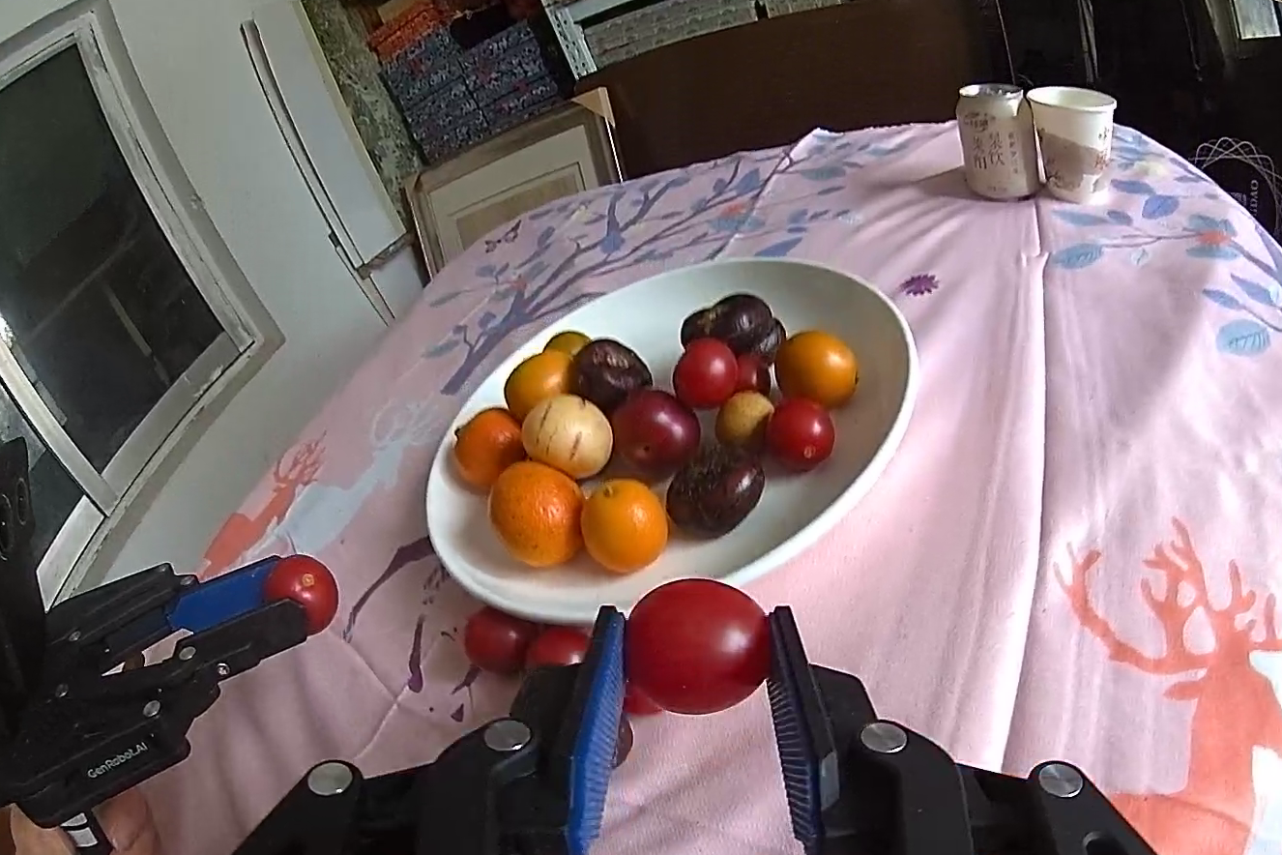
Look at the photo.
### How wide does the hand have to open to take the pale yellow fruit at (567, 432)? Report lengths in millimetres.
roughly 40 millimetres

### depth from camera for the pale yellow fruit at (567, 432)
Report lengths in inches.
roughly 9.8 inches

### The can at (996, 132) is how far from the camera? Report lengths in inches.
roughly 14.2 inches

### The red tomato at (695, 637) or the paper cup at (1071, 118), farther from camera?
the paper cup

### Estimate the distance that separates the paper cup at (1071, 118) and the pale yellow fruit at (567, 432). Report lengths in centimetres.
roughly 41.3 centimetres

